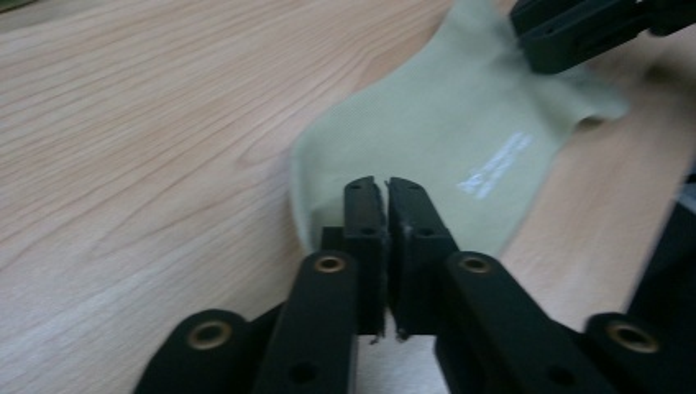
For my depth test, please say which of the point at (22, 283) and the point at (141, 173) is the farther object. point at (141, 173)
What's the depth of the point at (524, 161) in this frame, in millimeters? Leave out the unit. 145
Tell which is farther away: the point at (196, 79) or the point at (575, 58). point at (575, 58)
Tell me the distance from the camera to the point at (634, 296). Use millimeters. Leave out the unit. 128
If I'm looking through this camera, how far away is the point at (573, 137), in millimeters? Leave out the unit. 161
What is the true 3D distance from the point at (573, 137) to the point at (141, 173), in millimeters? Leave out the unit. 176
